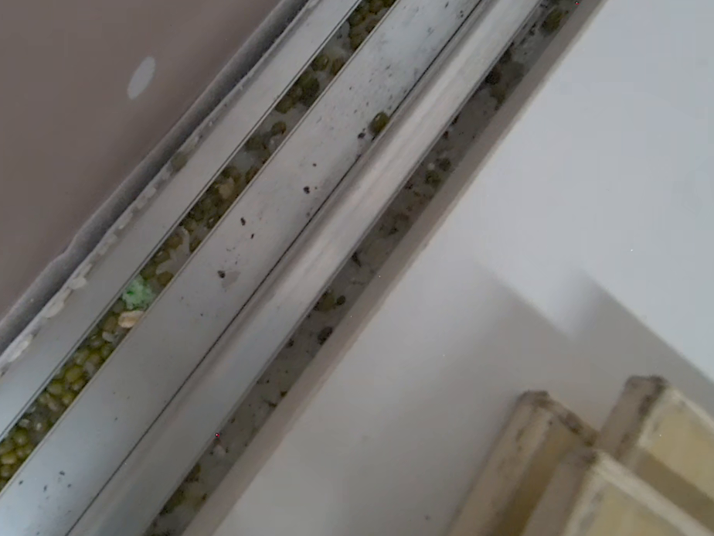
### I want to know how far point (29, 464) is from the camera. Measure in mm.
120 mm

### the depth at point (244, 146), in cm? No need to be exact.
16 cm

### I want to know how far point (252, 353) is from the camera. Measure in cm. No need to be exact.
12 cm

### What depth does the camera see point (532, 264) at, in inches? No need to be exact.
5 in

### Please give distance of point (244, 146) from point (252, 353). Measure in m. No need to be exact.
0.07 m

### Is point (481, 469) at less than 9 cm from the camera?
No

